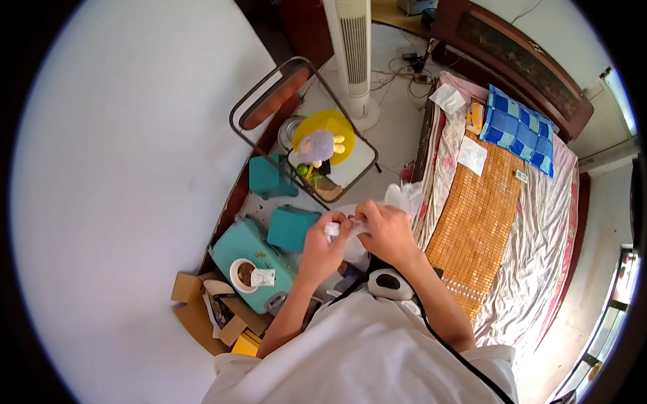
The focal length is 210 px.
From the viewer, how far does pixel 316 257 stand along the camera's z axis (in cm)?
31.3

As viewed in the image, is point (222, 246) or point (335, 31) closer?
point (335, 31)

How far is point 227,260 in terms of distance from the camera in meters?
1.236

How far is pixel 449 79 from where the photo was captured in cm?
86.6

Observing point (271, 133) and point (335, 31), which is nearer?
point (335, 31)

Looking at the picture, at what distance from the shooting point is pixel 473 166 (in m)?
0.887

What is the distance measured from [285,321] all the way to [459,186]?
0.982 metres

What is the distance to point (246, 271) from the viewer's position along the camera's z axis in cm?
122.7

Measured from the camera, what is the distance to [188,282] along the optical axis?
47.07 inches

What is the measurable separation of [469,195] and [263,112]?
104.7 cm

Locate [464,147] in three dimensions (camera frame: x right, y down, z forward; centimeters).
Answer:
(75.3, -29.5, 90.3)

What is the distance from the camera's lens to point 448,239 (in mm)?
878

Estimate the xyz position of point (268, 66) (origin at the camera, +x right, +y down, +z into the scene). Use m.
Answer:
(-0.292, -0.715, 0.909)

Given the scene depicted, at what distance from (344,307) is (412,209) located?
28.4 cm

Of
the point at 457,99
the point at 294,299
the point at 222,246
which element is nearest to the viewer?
the point at 294,299

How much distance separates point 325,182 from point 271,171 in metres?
0.422

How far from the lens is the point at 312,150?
933 mm

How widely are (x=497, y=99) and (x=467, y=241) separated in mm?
840

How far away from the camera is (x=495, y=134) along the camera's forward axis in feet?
2.693

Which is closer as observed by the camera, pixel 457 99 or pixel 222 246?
pixel 457 99

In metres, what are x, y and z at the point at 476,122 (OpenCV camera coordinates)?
(0.817, -0.430, 0.838)

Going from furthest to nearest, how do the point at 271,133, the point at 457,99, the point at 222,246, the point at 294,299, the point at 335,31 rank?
1. the point at 271,133
2. the point at 222,246
3. the point at 457,99
4. the point at 335,31
5. the point at 294,299

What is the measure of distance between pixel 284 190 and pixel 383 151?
0.721m
